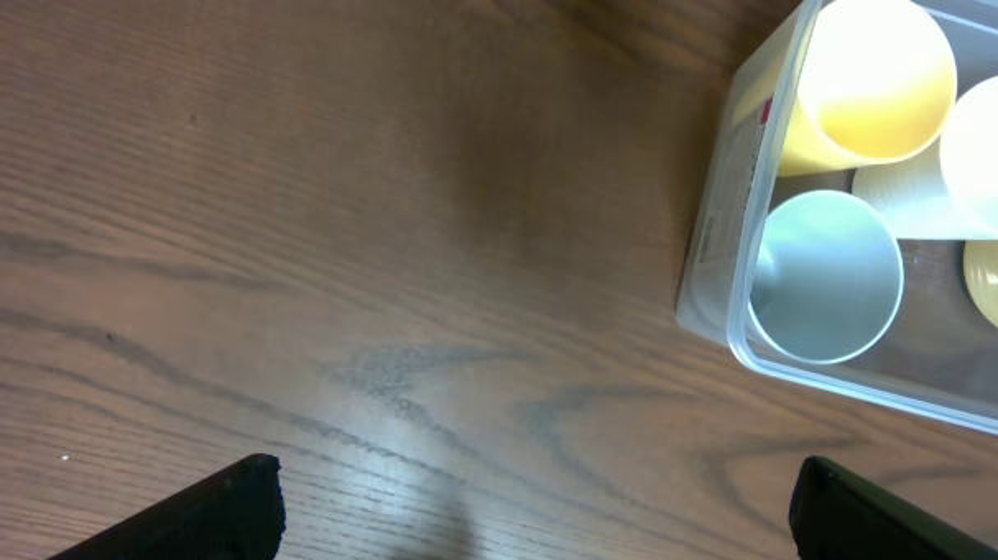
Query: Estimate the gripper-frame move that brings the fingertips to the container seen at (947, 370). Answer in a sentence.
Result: Move 10.4in to the right, 4.6in down and 8.3in forward.
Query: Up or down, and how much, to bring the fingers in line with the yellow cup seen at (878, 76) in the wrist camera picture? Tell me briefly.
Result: Target offset 2.2in up.
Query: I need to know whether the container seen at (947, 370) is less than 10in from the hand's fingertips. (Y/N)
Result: N
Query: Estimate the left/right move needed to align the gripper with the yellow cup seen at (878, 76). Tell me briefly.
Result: Looks like 6.6in to the right.
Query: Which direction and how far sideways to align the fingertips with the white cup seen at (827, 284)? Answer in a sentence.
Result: My estimate is 6.0in to the right.
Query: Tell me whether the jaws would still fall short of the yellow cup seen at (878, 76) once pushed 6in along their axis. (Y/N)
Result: Y
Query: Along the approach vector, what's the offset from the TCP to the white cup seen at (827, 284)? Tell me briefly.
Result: 7.0in or so.
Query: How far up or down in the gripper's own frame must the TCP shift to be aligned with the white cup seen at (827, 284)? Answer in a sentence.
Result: The up/down move of the end effector in its own frame that lines it up with the white cup seen at (827, 284) is 1.7in down.
